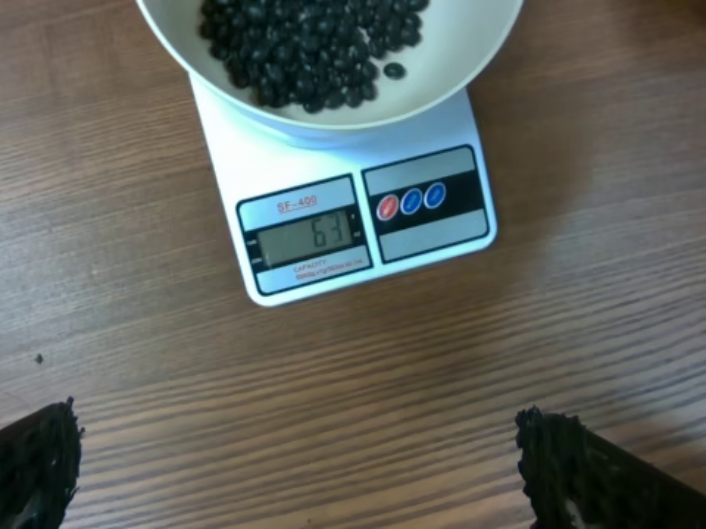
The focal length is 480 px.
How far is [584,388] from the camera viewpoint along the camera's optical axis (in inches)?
12.49

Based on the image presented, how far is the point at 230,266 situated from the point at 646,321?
0.884 ft

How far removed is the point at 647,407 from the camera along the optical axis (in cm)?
32.4

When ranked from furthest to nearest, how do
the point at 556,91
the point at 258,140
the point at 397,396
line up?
1. the point at 556,91
2. the point at 397,396
3. the point at 258,140

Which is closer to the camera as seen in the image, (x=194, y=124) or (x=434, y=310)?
(x=194, y=124)

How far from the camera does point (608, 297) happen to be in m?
0.321

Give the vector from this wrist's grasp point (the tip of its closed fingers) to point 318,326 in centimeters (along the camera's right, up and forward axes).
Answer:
(-1.2, -0.4, 19.4)

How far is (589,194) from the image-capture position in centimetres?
32.0

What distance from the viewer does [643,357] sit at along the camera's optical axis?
32.4 cm

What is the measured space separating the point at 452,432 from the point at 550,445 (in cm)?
22.1

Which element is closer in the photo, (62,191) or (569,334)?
(62,191)

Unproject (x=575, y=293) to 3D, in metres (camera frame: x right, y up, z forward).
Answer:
(0.141, -0.018, 0.317)

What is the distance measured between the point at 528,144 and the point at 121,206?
0.254 metres

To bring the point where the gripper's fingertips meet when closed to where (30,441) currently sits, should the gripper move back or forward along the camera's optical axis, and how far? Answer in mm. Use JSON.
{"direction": "back", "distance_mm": 19}

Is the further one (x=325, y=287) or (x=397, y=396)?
(x=397, y=396)

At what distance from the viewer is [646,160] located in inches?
12.88

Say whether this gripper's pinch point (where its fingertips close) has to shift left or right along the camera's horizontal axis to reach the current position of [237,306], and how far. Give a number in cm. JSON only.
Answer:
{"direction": "left", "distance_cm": 6.0}

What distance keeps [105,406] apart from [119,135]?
15.9 centimetres

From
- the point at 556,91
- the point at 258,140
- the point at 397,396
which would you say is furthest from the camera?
the point at 556,91

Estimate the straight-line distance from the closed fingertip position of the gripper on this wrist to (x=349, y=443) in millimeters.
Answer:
210

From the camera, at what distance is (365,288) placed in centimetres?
29.4

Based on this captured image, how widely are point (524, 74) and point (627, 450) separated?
251 millimetres

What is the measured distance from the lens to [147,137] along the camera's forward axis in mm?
273

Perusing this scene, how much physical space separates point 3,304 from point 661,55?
44.1cm

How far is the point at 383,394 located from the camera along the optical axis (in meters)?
0.295

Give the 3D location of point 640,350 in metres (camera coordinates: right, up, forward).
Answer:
(0.185, -0.056, 0.324)

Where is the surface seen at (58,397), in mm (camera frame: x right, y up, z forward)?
(-171, -77, 262)
